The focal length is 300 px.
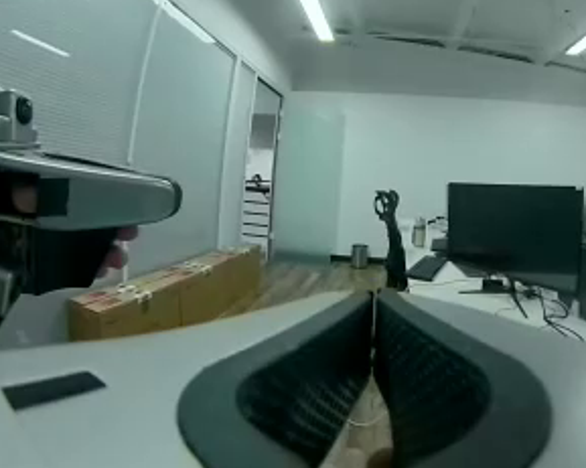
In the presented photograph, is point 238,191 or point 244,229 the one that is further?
point 244,229

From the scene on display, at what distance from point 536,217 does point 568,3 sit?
11.052ft

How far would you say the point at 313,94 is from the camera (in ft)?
13.756

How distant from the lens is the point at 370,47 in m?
3.856

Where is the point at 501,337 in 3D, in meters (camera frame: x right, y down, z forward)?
(0.054, 0.032, 0.072)

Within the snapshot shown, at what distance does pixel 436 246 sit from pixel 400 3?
3.124 metres

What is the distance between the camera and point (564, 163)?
3.111m

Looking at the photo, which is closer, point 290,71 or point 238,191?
point 238,191

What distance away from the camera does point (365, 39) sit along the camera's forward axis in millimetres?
3861

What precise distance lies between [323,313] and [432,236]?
8.523ft

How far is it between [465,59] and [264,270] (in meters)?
4.109

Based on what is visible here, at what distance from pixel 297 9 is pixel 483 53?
2.843 metres

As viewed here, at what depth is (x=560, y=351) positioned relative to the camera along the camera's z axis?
0.192 feet

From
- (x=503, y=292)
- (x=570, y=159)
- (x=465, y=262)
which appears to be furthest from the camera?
(x=570, y=159)

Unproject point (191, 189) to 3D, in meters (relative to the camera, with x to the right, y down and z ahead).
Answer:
(-0.871, -0.351, 2.672)

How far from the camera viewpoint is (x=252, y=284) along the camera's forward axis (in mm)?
3390

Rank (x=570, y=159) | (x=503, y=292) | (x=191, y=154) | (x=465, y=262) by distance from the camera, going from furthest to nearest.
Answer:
(x=570, y=159) → (x=191, y=154) → (x=465, y=262) → (x=503, y=292)

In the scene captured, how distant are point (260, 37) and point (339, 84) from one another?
1387 millimetres

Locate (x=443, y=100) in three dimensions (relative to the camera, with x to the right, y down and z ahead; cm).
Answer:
(205.6, -181.5, 361.7)

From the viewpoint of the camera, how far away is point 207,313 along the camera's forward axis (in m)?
2.606

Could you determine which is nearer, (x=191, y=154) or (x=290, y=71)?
(x=191, y=154)

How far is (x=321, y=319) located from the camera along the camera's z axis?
9.8 centimetres

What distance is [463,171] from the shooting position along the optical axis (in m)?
3.636
